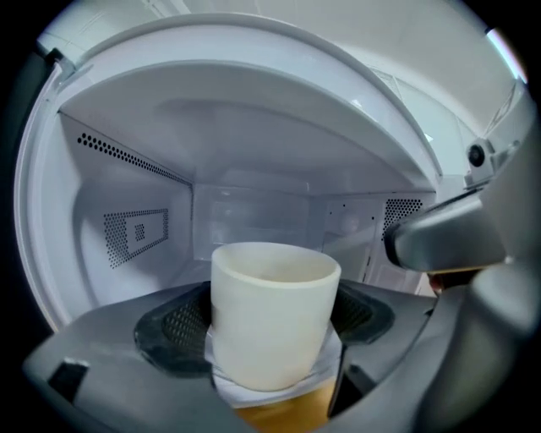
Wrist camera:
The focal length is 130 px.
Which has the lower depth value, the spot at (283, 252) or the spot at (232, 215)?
The spot at (283, 252).
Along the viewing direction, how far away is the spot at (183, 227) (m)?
0.245 metres.
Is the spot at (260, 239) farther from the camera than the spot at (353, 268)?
Yes.
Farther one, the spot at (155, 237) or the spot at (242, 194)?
The spot at (242, 194).
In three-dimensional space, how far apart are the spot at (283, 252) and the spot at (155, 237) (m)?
0.205 metres.
